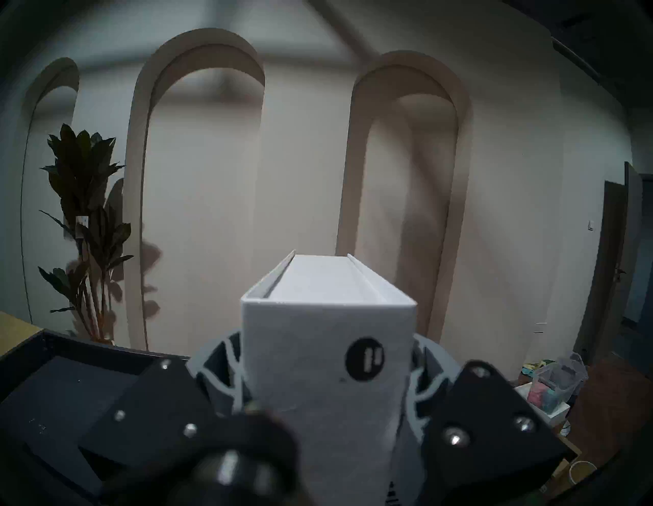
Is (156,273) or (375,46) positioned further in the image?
(156,273)

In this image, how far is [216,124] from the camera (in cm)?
147.1

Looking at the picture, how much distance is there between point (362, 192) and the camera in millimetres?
1623

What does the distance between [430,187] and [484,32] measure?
3.887ft

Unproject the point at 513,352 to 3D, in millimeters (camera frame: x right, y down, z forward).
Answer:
(1466, 756, 1710)

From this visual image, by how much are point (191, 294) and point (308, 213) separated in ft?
3.228

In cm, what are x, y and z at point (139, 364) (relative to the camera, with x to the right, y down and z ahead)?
(-33.8, 20.2, 40.7)

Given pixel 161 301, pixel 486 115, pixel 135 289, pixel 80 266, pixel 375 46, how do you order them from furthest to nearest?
pixel 161 301 > pixel 135 289 > pixel 486 115 > pixel 375 46 > pixel 80 266

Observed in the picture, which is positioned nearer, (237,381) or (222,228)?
(237,381)

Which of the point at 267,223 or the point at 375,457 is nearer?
the point at 375,457

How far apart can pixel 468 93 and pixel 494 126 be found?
0.891ft

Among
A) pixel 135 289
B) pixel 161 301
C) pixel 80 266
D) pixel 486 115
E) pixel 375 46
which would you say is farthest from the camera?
pixel 161 301

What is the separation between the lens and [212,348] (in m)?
0.083

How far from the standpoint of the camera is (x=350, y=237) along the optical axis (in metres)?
1.663

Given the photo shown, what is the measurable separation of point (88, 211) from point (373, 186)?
5.706 feet

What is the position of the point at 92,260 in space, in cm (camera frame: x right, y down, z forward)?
(-142.1, 3.7, 132.3)

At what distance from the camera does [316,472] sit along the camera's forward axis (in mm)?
75

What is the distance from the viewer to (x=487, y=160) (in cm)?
145.2

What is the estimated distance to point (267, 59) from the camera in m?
1.263

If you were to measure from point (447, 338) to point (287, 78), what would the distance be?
190.6 centimetres

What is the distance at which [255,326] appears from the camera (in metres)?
0.070

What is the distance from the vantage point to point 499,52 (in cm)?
134.3

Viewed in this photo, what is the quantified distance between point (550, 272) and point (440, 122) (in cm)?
137.5
